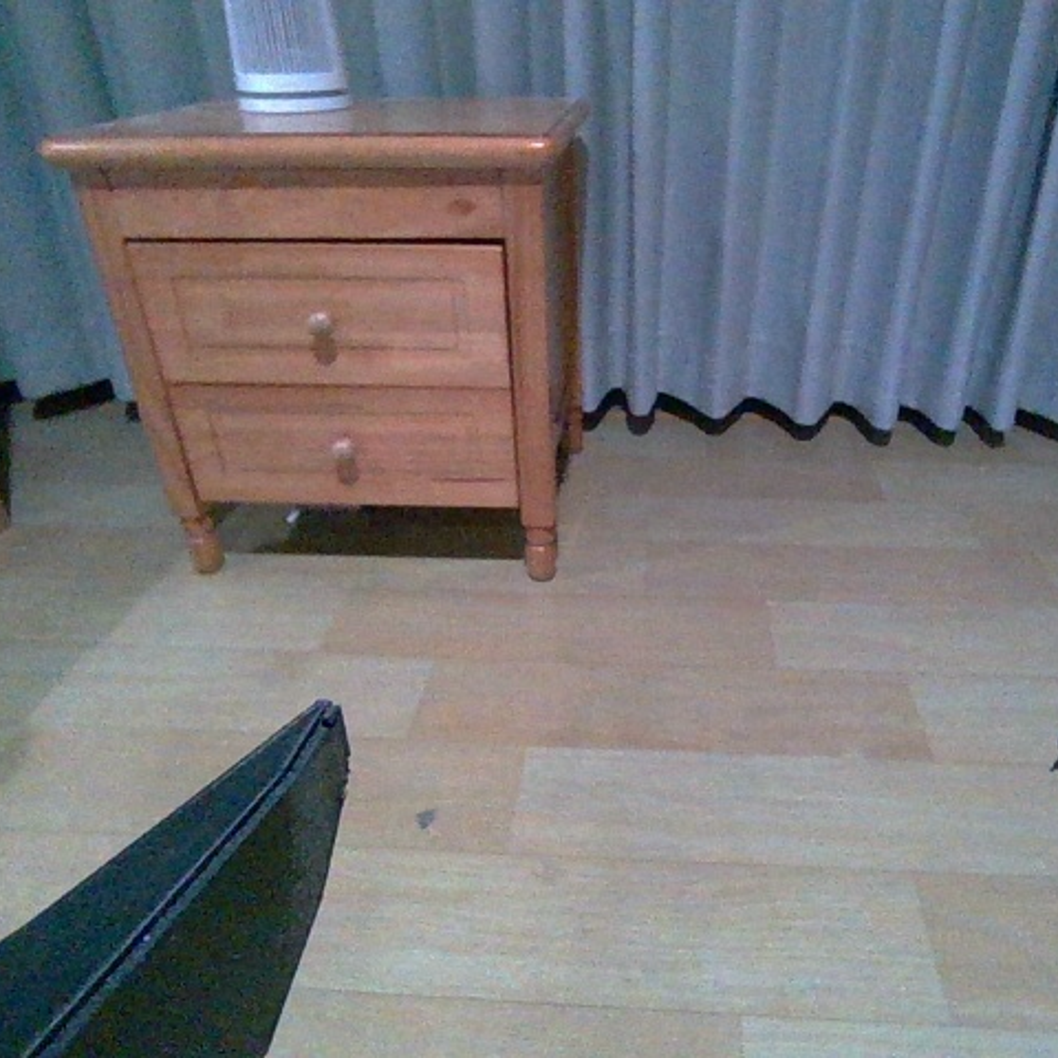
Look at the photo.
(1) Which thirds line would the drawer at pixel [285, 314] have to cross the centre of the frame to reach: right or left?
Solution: right
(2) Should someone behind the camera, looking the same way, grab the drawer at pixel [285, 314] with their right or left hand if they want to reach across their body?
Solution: right
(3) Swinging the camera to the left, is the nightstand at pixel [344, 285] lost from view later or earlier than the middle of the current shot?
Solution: later
